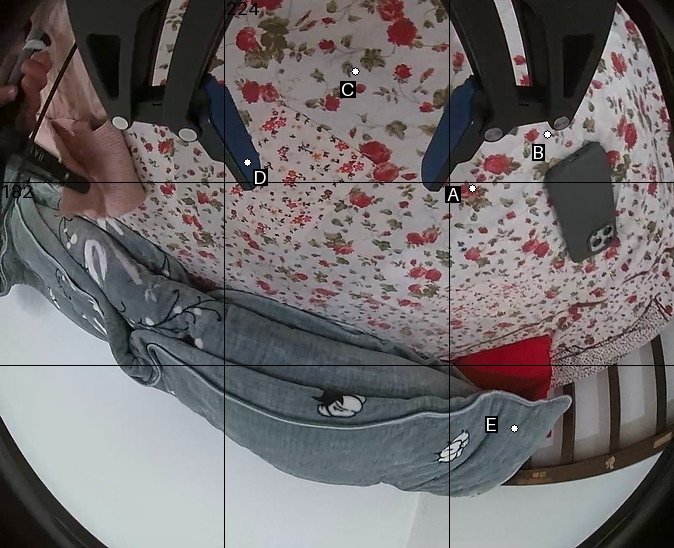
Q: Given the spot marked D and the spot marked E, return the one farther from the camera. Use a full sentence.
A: Depth comparison of the spot marked D and the spot marked E: the farther is the spot marked E.
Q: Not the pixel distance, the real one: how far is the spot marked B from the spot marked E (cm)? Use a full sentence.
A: Going straight from the spot marked B to the spot marked E covers 48.3 cm.
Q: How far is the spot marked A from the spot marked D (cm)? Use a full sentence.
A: The segment joining the spot marked A and the spot marked D has a length of 18.0 cm.
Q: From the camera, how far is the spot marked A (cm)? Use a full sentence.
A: In this image, the depth of the spot marked A is roughly 19.6 cm.
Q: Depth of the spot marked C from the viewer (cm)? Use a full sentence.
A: Looking through the camera, the spot marked C is about 14.0 cm away.
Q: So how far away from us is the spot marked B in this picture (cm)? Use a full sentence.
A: The distance from the camera to the spot marked B is 13.6 cm.
